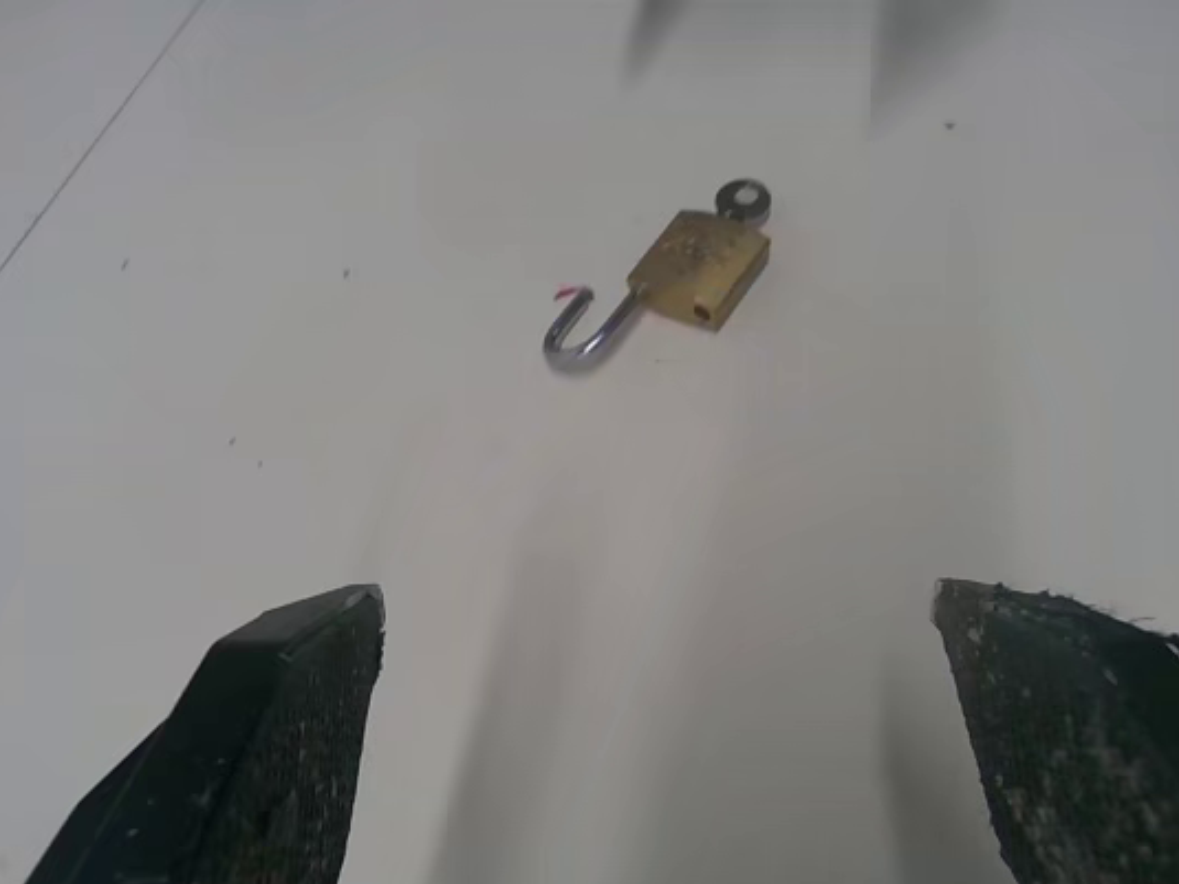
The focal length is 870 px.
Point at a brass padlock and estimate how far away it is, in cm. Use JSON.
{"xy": [704, 263], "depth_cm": 19.1}
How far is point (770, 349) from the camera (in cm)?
18.0
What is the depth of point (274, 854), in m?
0.069
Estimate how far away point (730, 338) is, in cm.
18.5
